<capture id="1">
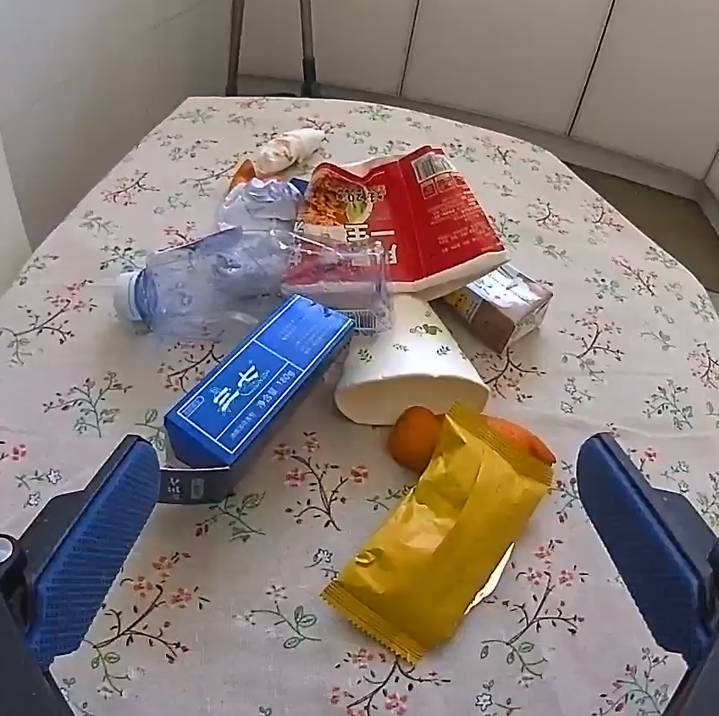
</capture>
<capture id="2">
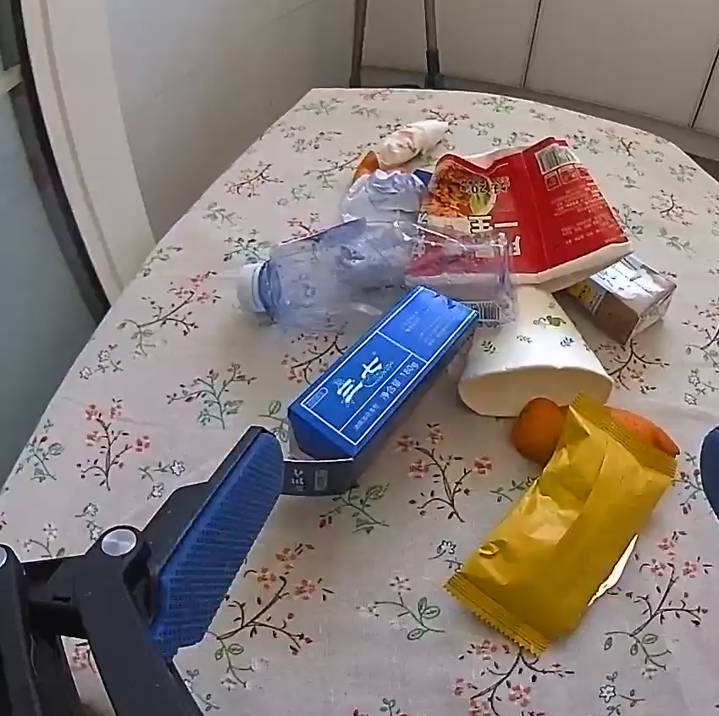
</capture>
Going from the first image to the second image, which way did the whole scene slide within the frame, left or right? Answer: right
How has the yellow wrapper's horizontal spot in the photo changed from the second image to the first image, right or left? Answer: left
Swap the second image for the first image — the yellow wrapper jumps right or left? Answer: left
